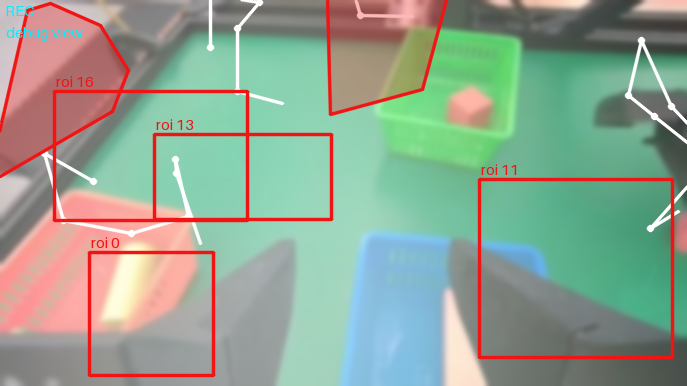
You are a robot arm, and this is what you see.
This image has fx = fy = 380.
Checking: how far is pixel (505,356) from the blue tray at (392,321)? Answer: Roughly 0.20 meters
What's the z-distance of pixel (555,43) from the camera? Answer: Roughly 0.45 meters
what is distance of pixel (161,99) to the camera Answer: Roughly 0.44 meters
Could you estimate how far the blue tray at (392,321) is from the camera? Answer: Roughly 0.27 meters
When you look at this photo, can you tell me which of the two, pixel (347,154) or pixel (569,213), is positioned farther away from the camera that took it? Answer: Pixel (347,154)
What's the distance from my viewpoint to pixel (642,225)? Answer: Roughly 0.30 meters
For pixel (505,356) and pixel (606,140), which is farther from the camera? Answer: Pixel (606,140)
